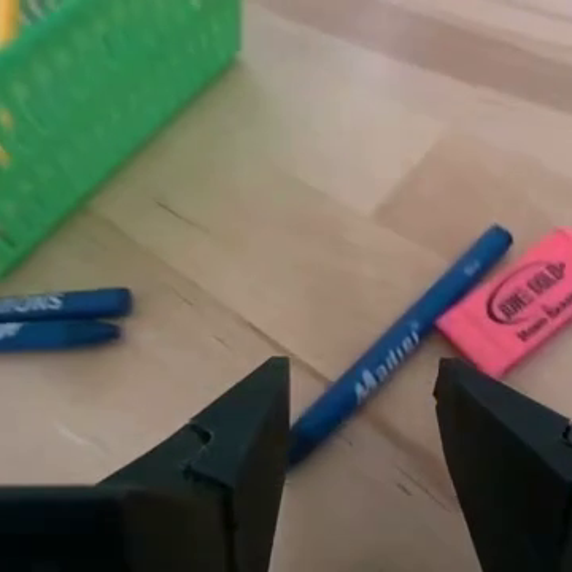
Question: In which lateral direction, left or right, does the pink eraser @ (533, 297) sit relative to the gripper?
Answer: right

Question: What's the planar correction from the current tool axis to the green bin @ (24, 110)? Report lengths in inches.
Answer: left: 4 in, then up: 2 in

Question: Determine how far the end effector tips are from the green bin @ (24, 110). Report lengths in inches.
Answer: about 4 in

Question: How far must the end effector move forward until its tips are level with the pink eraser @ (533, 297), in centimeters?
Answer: about 2 cm

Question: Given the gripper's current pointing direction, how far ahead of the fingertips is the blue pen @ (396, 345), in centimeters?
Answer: about 2 cm

